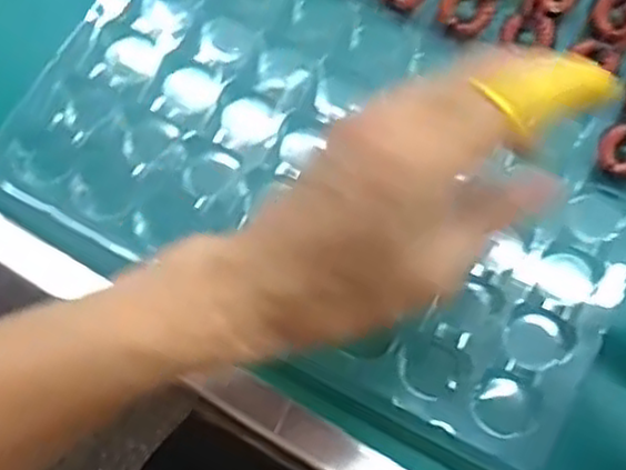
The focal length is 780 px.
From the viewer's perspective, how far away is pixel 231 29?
1.317 ft

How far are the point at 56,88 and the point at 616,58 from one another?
269mm

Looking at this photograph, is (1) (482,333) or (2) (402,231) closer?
(2) (402,231)

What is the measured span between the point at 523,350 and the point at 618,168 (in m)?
0.097

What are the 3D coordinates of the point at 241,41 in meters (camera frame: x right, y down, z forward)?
(-0.035, -0.096, 0.399)

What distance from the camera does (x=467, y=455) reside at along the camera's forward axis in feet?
1.073

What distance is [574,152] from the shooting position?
0.368m

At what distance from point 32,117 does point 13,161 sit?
0.023m

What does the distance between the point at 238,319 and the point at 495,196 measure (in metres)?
0.097

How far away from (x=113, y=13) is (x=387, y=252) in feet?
0.734

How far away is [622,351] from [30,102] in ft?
1.016

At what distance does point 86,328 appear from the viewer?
0.270 meters

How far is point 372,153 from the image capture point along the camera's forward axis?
0.823 feet

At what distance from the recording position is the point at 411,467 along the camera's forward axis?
0.341 meters

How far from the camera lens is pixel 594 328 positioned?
332 millimetres

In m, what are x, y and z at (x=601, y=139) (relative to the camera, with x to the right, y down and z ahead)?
(0.137, -0.045, 0.368)

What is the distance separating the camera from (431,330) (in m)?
0.340

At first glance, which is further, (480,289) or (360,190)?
(480,289)

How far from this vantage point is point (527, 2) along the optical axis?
1.260ft

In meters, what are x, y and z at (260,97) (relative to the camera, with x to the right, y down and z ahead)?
(-0.025, -0.067, 0.391)

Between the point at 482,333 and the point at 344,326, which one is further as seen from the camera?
the point at 482,333
